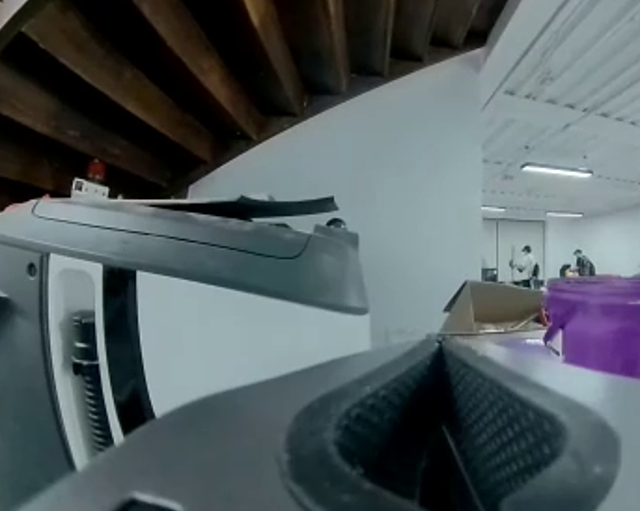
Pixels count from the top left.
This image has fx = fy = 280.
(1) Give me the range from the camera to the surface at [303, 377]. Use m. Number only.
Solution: 0.09
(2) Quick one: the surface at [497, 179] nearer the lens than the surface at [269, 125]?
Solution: No.
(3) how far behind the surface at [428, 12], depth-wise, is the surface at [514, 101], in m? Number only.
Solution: 0.92
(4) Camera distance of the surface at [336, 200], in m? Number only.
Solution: 1.56
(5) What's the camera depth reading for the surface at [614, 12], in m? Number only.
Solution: 0.65
